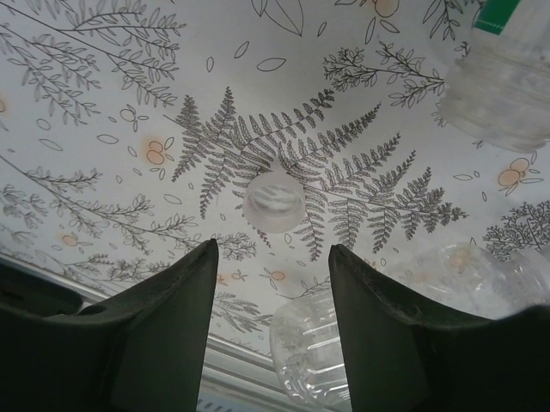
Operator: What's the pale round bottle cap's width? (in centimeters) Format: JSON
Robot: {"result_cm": 3.4}
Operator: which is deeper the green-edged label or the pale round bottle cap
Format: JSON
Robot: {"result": "pale round bottle cap"}
